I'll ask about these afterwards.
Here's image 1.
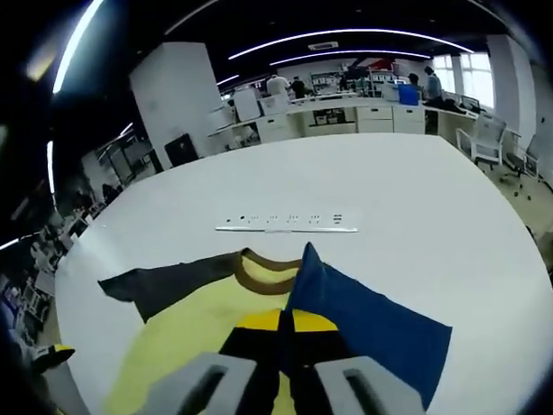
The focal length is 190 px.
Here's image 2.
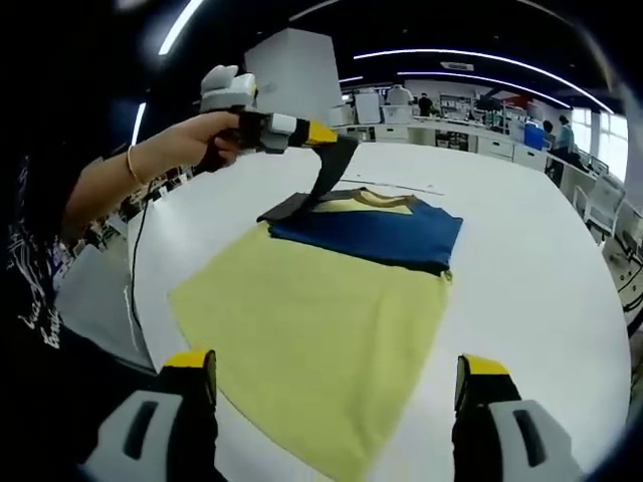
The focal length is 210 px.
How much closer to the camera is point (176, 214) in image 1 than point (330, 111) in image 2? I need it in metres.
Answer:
1.67
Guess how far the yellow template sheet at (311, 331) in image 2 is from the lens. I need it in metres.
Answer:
0.20
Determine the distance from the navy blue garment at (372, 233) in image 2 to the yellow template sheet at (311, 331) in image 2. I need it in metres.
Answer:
0.18
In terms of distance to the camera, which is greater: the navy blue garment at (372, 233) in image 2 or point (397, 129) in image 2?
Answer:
point (397, 129) in image 2
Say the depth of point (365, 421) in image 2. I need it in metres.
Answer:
0.13
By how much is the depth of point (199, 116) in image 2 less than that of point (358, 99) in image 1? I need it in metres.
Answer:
2.01
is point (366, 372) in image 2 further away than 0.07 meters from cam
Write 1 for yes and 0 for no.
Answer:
1
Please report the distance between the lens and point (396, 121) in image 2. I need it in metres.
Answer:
1.91
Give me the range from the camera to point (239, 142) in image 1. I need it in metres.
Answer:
2.89
